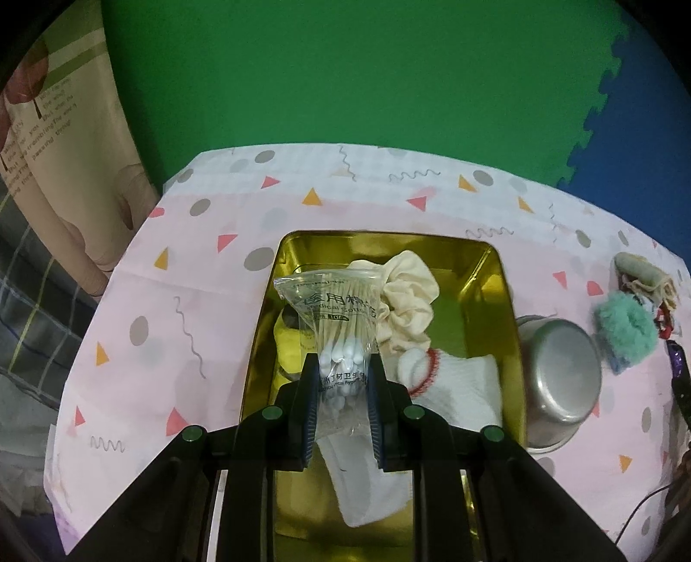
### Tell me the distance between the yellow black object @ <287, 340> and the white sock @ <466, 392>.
Around 0.122 metres.

